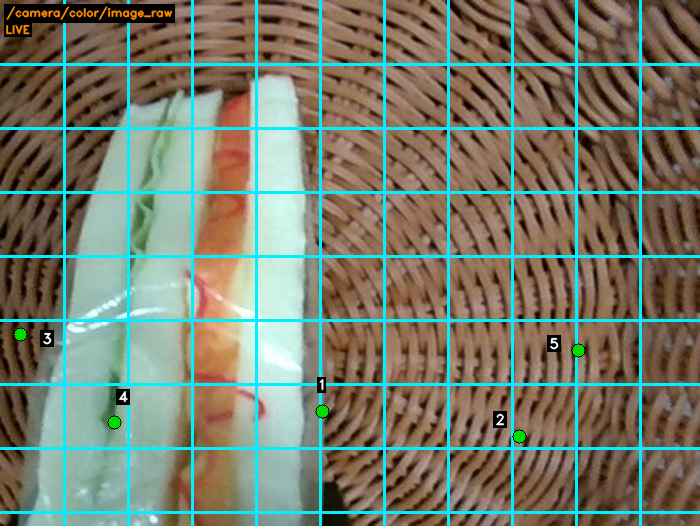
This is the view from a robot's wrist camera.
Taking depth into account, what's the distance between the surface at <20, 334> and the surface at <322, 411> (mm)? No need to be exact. approximately 106 mm
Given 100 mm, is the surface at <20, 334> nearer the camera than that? nope
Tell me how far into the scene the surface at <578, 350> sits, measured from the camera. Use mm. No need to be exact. approximately 208 mm
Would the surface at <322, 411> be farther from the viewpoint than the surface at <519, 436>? nope
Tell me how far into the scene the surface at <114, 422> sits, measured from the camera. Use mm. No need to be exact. approximately 125 mm
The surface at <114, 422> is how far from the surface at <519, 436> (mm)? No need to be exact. approximately 129 mm
